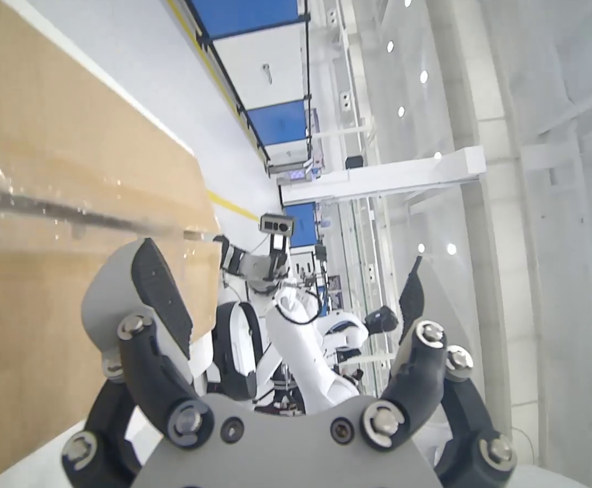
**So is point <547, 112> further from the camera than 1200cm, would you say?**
no

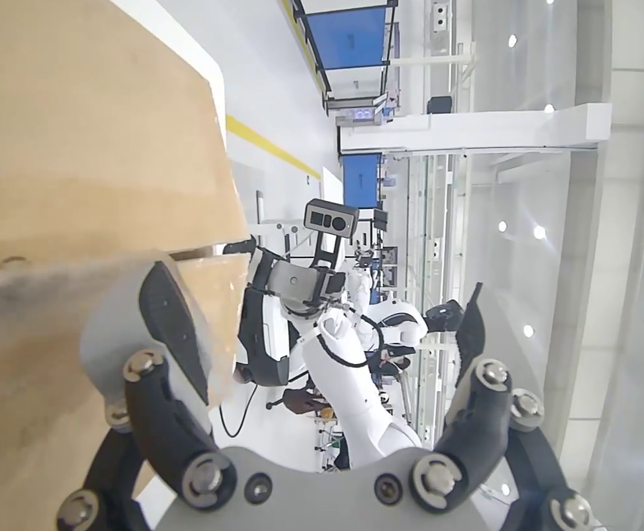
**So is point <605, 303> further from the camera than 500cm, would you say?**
yes

